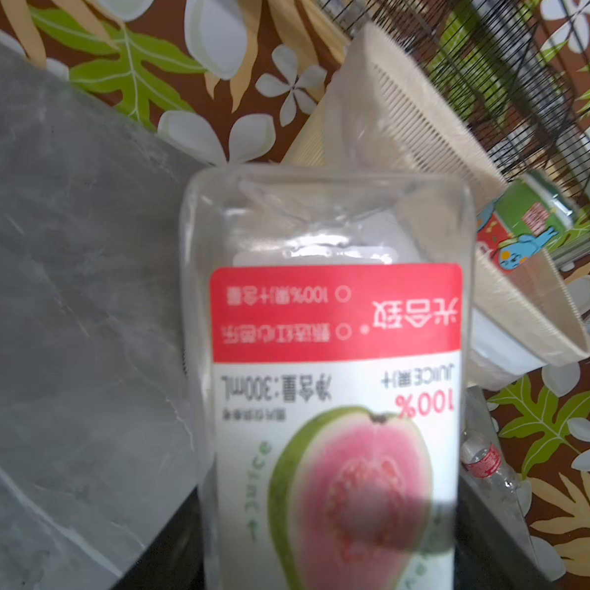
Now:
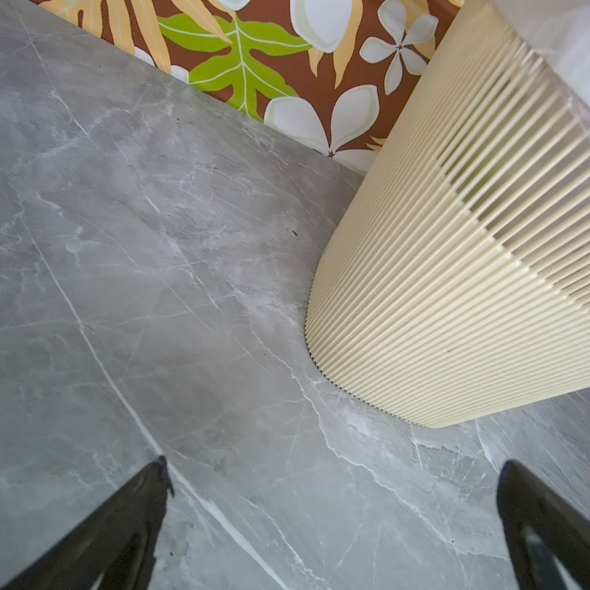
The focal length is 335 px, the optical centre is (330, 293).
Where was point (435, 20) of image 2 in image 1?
[324, 71]
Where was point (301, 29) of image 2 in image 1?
[196, 53]
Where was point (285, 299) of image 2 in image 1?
[165, 324]
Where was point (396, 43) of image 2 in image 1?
[289, 84]
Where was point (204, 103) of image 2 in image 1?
[85, 108]
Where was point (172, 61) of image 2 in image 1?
[48, 54]
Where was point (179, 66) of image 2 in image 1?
[57, 60]
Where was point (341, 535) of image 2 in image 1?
hidden
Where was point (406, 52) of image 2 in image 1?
[299, 93]
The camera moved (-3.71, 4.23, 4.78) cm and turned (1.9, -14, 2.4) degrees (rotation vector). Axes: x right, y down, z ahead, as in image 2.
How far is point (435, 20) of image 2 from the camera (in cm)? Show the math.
Same point in image 1: (324, 71)
Lens distortion: small, but non-square pixels can throw off triangulation
Depth by eye ≈ 41.1 cm
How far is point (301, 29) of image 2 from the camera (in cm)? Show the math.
Same point in image 1: (196, 53)
Lens distortion: small, but non-square pixels can throw off triangulation
Depth by eye ≈ 42.0 cm
